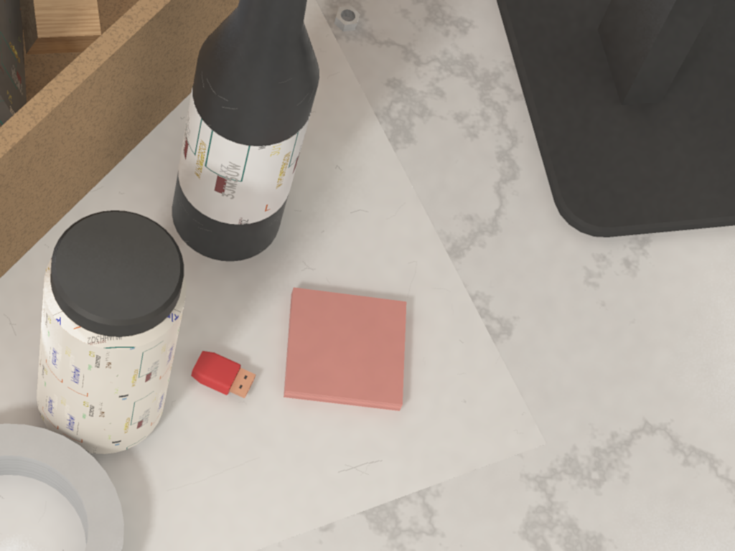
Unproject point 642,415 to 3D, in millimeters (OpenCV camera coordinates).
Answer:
(149, 75, 1024)

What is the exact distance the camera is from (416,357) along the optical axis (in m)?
1.016

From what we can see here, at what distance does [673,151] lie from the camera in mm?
1102

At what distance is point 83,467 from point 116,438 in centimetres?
2.3

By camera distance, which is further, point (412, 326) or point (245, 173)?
point (412, 326)

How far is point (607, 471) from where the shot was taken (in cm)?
100.4

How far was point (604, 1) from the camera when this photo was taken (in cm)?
114.8

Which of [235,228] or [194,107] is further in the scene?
[235,228]

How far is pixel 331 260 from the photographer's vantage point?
103.6cm

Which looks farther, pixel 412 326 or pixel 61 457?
pixel 412 326

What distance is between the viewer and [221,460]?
0.967m

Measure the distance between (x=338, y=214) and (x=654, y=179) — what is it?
187 millimetres

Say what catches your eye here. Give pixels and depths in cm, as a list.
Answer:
- plug [222, 374]: 98.0 cm
- tile [345, 349]: 100.2 cm

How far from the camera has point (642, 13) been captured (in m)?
1.070

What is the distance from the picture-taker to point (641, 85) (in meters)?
1.096

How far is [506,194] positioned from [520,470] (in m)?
0.171

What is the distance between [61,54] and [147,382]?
255 mm

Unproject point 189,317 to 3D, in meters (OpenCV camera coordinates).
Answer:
(-0.094, 0.022, 1.004)
